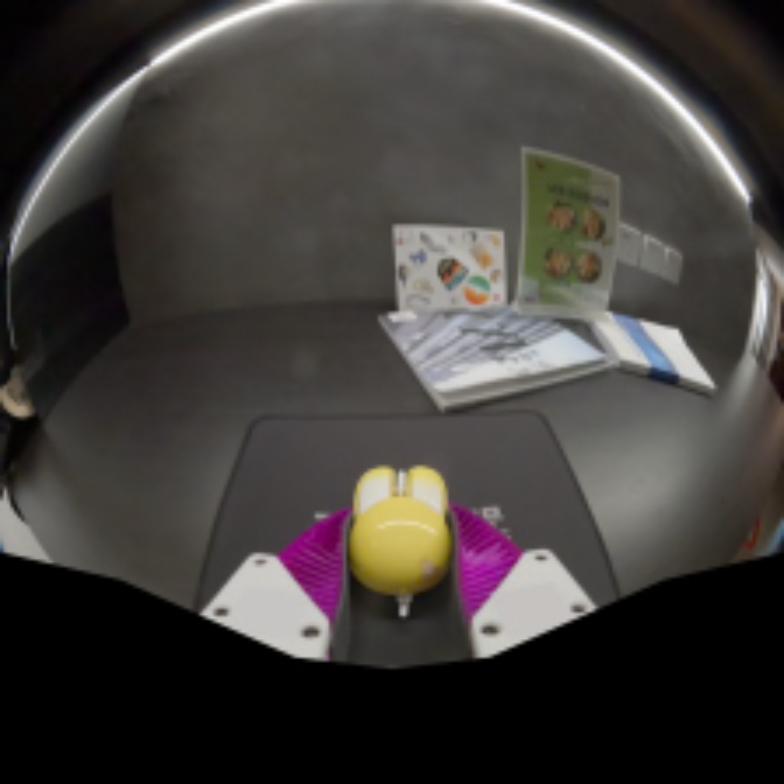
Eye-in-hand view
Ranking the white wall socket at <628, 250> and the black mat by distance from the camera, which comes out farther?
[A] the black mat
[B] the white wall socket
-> [B] the white wall socket
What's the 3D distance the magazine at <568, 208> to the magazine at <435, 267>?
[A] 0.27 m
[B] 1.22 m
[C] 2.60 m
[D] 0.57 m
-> [A] 0.27 m
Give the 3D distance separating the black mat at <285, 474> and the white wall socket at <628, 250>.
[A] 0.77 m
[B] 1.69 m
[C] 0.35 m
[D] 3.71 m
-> [A] 0.77 m
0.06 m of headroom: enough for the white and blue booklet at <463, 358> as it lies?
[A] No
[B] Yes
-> [B] Yes
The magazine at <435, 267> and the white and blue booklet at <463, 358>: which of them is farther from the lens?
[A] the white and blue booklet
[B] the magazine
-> [B] the magazine
